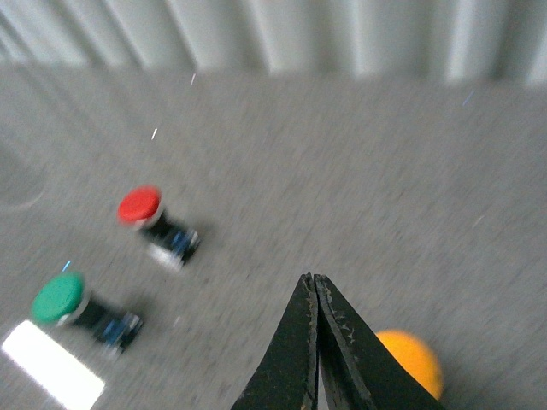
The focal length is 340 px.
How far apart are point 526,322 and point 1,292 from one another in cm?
49.1

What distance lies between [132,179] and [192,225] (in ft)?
0.458

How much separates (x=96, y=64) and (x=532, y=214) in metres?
0.821

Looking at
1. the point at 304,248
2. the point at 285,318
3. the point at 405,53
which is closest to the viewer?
the point at 285,318

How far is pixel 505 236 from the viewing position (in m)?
0.263

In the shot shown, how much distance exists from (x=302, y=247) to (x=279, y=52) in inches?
13.09

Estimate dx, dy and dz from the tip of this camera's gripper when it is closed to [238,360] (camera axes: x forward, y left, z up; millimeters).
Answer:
(155, 34, -92)

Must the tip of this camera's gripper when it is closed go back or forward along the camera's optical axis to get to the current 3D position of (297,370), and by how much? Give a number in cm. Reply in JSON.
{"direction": "back", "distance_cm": 3.7}

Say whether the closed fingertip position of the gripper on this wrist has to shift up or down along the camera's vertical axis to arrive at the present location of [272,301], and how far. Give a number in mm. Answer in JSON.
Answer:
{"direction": "down", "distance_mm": 54}

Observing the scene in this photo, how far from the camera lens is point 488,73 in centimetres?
39.9

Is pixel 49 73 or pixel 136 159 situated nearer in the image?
pixel 136 159

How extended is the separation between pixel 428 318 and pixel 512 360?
5.2cm

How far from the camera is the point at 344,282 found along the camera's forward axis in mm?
273

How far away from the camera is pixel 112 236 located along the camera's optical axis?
38.1 centimetres

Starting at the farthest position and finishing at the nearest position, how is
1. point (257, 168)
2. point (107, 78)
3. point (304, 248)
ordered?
point (107, 78)
point (257, 168)
point (304, 248)

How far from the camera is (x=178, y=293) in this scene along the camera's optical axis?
0.308 m

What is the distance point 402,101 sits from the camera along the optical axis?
397 mm

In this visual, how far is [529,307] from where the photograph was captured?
0.744 feet

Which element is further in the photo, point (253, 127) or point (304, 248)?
point (253, 127)

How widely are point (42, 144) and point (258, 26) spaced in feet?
1.356

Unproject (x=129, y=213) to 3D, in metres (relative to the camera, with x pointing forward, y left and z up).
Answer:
(0.279, 0.119, -0.004)

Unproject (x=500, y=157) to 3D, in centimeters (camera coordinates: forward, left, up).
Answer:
(31.1, -20.9, 4.7)

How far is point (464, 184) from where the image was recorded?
0.992 ft

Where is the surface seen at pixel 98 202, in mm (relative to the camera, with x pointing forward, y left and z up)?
(429, 222, 9)

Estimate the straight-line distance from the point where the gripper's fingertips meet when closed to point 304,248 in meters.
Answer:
0.204

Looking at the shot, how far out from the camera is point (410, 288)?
25.6cm
